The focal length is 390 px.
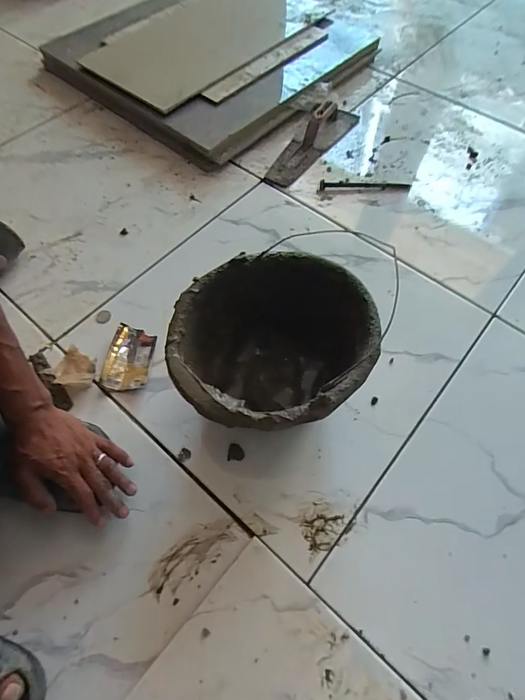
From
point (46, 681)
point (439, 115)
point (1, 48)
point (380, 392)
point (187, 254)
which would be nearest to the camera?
point (46, 681)

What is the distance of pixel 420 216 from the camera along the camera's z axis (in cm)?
75.6

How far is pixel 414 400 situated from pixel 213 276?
0.339 meters

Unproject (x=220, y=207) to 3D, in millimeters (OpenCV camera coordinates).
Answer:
(-83, -280, 766)

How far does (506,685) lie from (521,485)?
21.9 centimetres

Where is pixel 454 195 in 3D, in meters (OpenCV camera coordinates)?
(0.379, -0.305, 0.771)

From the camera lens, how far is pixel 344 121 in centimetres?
88.6

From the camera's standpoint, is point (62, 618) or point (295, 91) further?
point (295, 91)

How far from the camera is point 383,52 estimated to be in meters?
1.031

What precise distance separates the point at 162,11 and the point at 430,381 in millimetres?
1167

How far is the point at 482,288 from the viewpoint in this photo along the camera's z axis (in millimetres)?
668

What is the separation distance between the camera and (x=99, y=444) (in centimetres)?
49.0

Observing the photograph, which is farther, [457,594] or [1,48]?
[1,48]

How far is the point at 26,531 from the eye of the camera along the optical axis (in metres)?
0.487

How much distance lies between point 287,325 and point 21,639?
47.9 centimetres

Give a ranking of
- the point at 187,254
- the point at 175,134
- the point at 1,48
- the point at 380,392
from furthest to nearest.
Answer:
the point at 1,48
the point at 175,134
the point at 187,254
the point at 380,392

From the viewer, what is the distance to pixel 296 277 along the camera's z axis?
1.646ft

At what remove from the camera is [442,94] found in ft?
3.102

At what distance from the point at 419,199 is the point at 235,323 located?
499mm

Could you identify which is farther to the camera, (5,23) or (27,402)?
(5,23)

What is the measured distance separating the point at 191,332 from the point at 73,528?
288mm

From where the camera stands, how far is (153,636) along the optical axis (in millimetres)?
433

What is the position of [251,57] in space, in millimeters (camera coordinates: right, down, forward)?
(-27, -693, 925)
